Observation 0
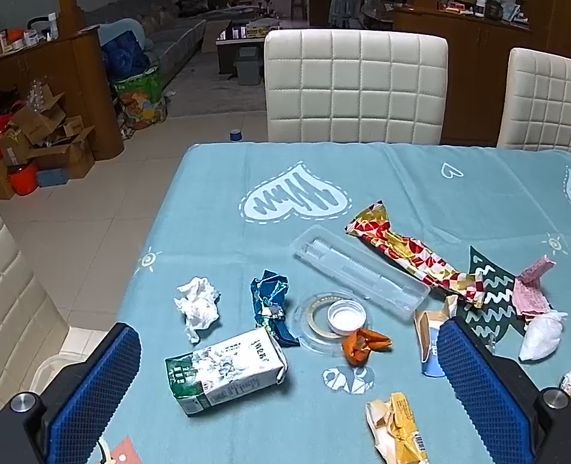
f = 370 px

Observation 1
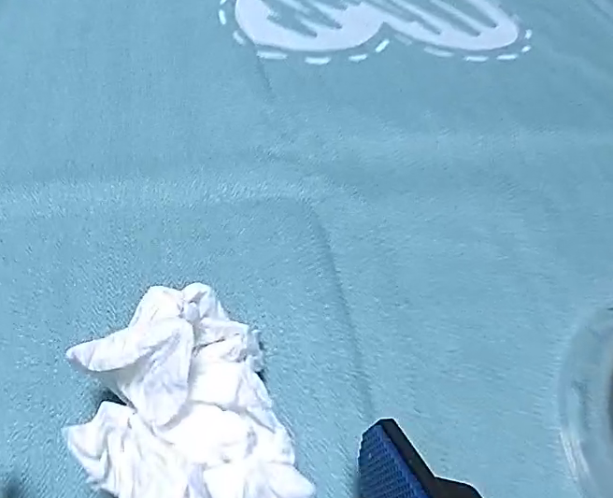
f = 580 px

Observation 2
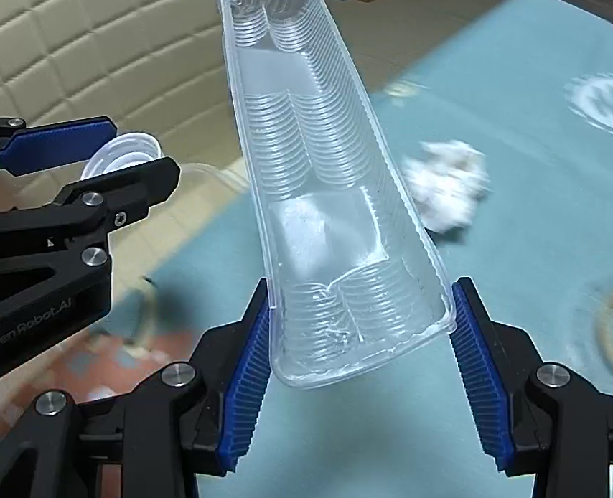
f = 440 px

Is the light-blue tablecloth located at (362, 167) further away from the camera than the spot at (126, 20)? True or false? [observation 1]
False

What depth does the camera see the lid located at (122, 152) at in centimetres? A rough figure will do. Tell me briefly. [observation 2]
About 18 centimeters.

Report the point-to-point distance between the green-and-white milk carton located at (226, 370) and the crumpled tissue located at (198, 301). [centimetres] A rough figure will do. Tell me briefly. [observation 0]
Roughly 10 centimeters in a straight line.

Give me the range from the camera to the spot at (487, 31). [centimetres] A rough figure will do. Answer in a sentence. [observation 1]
The depth is 28 centimeters.

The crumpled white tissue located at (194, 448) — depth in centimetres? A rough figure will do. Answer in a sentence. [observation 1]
Its depth is about 11 centimeters.

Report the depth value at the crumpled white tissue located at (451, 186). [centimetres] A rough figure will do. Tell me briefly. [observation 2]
Close to 24 centimeters.

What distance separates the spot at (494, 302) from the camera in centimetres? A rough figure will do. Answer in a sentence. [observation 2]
The depth is 23 centimeters.

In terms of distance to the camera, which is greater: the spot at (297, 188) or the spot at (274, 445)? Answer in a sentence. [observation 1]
It's the spot at (297, 188).

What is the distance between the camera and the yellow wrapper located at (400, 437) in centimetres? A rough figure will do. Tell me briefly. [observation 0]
Maybe 28 centimeters.

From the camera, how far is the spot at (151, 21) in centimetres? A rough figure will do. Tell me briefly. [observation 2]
Estimated at 48 centimeters.

